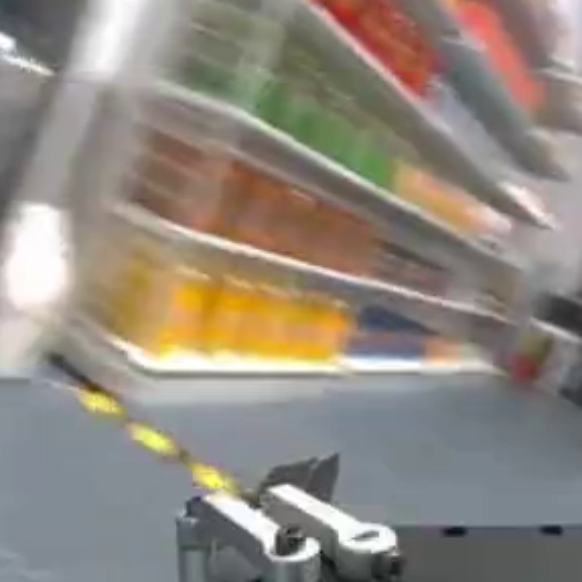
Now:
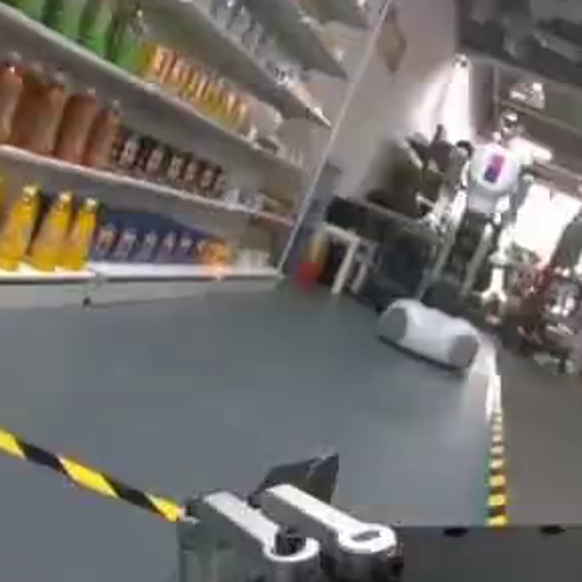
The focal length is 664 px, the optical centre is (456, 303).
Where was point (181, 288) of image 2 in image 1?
[413, 381]
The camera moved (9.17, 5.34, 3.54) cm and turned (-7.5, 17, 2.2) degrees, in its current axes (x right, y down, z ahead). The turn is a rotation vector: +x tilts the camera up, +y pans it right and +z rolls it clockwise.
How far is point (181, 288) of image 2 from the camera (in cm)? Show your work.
Match in image 1: (413, 381)
Lens distortion: small
Without the rotation = (413, 381) rotated by (7.5, -17, -2.2) degrees = (207, 301)
Shift in x = 207 - 181 = 26 px
Pixels from centre = 207 - 456 = -249 px
Depth = (focal length × move right - pixels from centre × move ahead) / shift = (664 × 9.17 - (-249) × 3.54) / 26 = (6088.88 - (-881.46)) / 26 = 6970.34 / 26 = 268.1 cm
